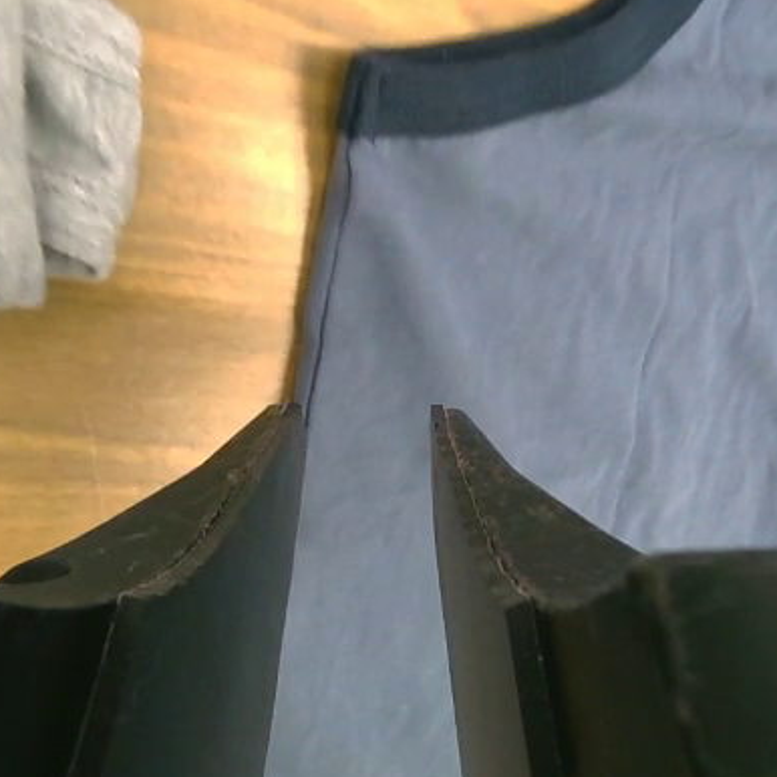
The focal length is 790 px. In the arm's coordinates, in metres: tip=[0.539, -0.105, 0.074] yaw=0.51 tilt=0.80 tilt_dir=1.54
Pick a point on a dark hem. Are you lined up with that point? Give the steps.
Dark hem: at (482, 81)
Going straight down, the gripper lands at: (274, 358)
Offset right in the image ≈ 0.054 m
Offset up in the image ≈ 0.066 m
Image right, in the arm's axes = (cos(yaw), sin(yaw)) = (cos(0.51), sin(0.51)) = (0.873, 0.488)
Image up, in the arm's axes = (-sin(yaw), cos(yaw)) = (-0.488, 0.873)
Move = offset right · image right + offset up · image up = 0.054 · (0.873, 0.488) + 0.066 · (-0.488, 0.873) = (0.015, 0.084) m
New position = tip + move = (0.539, -0.105) + (0.015, 0.084) = (0.554, -0.021) m
Distance to move = √(0.015² + 0.084²) = 0.085 m
Lined up (within 0.02 m)? 0.085 ≥ 0.02, so no
